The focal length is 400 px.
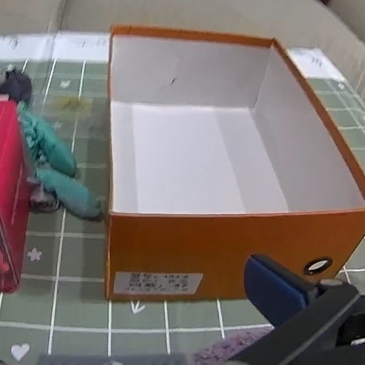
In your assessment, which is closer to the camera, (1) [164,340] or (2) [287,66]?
(1) [164,340]

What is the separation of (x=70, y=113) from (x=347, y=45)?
677 millimetres

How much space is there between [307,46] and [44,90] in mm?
565

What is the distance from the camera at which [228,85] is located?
53.1 centimetres

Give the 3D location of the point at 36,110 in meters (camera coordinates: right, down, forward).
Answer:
(-0.188, -0.093, 0.500)

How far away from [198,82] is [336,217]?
297mm

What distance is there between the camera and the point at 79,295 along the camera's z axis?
330 mm

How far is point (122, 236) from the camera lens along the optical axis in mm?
267

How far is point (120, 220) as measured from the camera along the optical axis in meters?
0.254

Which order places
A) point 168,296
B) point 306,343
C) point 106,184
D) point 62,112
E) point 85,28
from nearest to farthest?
point 306,343 → point 168,296 → point 106,184 → point 62,112 → point 85,28

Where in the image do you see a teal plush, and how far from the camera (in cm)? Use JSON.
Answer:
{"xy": [53, 154], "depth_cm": 41.8}

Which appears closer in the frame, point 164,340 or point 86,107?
point 164,340

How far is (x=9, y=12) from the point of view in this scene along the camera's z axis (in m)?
0.729

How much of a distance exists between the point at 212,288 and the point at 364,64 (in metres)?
0.748

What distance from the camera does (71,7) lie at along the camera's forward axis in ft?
2.541

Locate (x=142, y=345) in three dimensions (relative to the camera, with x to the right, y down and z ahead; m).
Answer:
(-0.029, 0.132, 0.309)

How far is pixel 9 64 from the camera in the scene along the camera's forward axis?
575 millimetres

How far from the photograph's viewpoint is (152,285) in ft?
1.042
